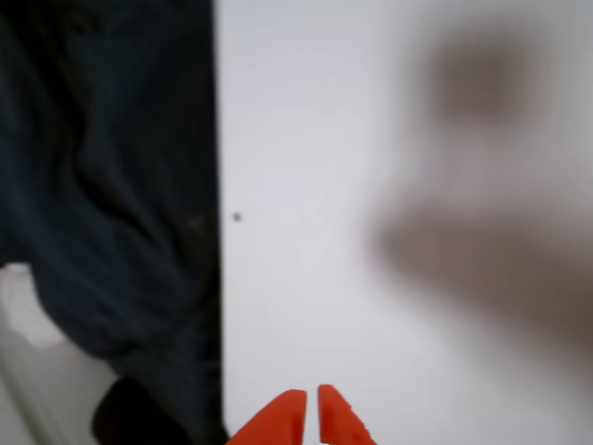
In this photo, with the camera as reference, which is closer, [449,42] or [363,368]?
[449,42]

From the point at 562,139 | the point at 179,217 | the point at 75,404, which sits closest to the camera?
the point at 562,139

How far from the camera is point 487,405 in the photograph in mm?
192

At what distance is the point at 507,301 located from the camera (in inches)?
6.71

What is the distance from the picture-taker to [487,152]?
158mm

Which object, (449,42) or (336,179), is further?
(336,179)

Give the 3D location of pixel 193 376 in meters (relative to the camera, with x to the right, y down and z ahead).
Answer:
(-0.196, 0.294, 0.636)

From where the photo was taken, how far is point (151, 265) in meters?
0.46

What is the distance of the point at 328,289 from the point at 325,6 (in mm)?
182

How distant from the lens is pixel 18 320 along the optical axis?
957 millimetres

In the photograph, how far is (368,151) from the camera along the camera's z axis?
198 millimetres

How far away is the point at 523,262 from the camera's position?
0.527ft

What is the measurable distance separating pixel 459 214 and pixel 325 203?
8.6 cm

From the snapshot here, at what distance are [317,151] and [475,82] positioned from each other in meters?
0.10

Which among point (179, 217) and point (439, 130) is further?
point (179, 217)

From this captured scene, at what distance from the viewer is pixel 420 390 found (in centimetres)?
21.8

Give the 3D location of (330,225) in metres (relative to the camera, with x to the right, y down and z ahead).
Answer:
(0.024, 0.002, 0.233)

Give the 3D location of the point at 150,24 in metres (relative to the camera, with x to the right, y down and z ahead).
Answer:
(-0.141, -0.192, 0.329)

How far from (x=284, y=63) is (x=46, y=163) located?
38.5 centimetres

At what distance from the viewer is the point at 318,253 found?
0.25m

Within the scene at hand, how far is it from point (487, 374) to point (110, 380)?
1.21 metres

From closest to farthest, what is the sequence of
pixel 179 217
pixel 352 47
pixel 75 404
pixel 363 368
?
pixel 352 47, pixel 363 368, pixel 179 217, pixel 75 404

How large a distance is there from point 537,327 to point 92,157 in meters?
0.45
